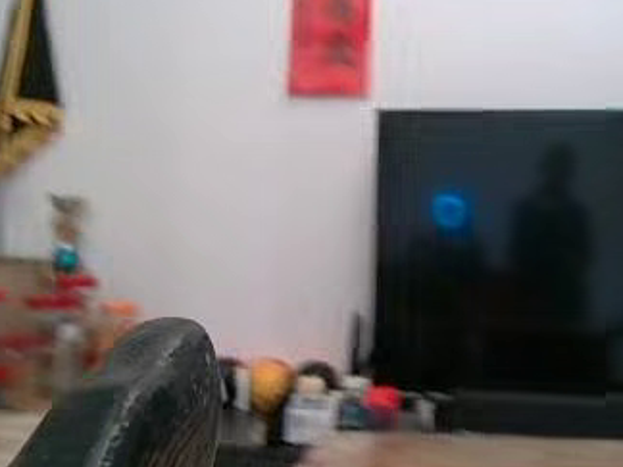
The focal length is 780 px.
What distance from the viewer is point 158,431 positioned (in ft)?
0.243

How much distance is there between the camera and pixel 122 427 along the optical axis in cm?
7.1

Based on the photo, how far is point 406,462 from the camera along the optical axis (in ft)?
2.885

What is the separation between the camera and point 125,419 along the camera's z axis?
0.236 ft

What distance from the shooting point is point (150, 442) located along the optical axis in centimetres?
7.2
